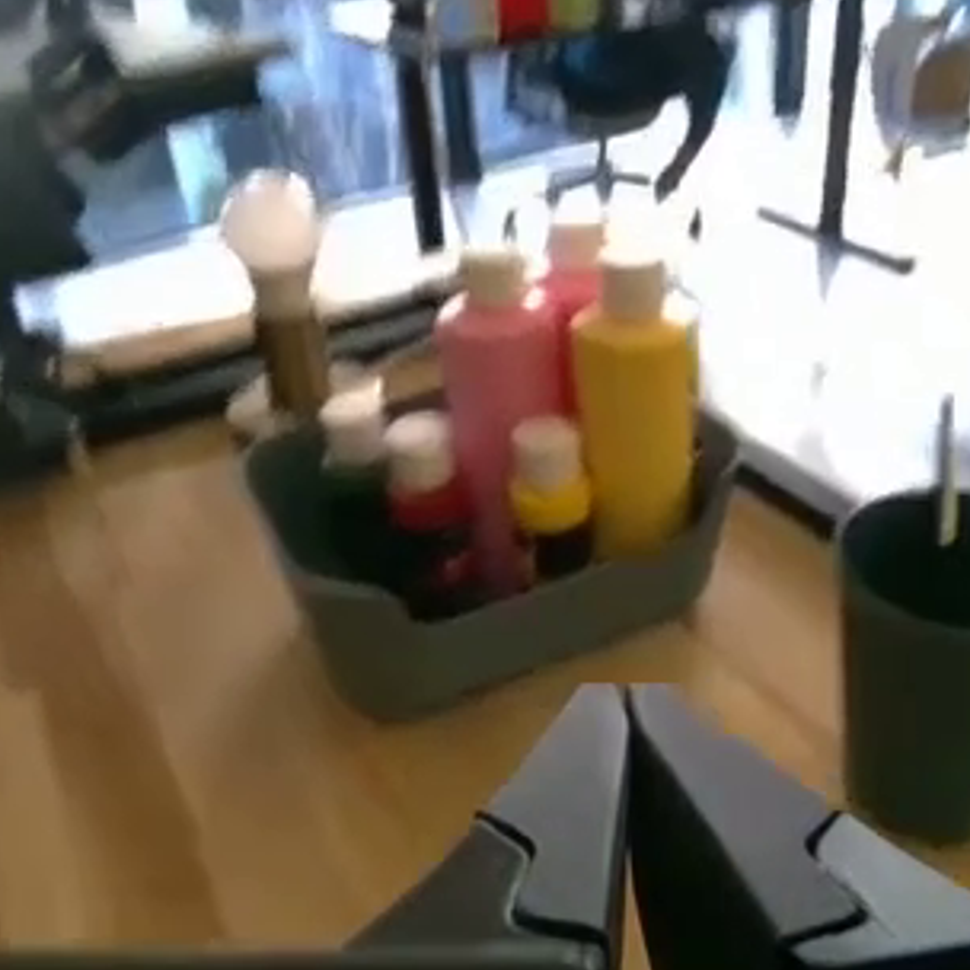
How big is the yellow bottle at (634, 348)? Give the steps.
Physical size ~ 13.3 cm
Edge pixels: (634, 237), (634, 553)
Apparent size = 553 - 237 = 316 px
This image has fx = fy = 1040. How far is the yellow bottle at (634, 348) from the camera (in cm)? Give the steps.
Distance = focal length * physical size / apparent size = 1040 * 13.3 / 316 = 43.8 cm
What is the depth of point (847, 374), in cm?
250.8
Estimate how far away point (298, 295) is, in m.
0.604
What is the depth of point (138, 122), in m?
0.482
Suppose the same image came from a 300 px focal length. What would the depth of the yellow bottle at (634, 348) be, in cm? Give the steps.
Distance = focal length * physical size / apparent size = 300 * 13.3 / 316 = 12.6 cm
